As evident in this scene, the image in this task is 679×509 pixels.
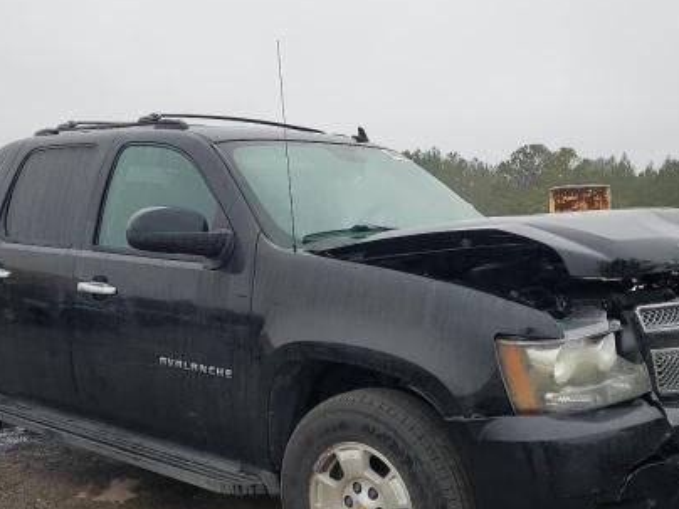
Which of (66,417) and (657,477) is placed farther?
(66,417)

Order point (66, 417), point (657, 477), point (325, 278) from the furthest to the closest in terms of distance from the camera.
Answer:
point (66, 417) > point (325, 278) > point (657, 477)

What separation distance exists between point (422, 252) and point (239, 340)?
0.83m

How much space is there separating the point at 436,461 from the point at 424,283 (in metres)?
0.56

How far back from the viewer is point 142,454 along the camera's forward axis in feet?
10.8

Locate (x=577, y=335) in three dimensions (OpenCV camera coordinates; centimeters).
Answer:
(72, 24, 228)

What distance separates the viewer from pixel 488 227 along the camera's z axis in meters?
2.43

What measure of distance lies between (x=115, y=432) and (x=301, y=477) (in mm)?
1202

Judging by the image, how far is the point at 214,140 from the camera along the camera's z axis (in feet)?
11.0

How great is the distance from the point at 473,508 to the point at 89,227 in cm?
227

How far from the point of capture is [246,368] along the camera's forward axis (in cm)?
289

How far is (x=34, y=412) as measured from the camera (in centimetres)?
392

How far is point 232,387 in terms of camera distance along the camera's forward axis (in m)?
2.94

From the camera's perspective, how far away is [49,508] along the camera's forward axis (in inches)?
145

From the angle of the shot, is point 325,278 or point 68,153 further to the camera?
point 68,153

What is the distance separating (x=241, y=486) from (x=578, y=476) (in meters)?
1.34

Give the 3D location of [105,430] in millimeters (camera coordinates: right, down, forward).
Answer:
(-1085, 819, 3539)

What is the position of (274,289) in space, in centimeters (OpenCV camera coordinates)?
(-24, 13, 283)

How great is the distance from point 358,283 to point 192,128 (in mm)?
1339

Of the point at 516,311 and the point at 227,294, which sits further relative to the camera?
the point at 227,294

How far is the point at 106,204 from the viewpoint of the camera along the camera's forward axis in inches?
144

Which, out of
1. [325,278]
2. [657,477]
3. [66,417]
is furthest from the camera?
[66,417]

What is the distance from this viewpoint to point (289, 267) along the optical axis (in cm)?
281
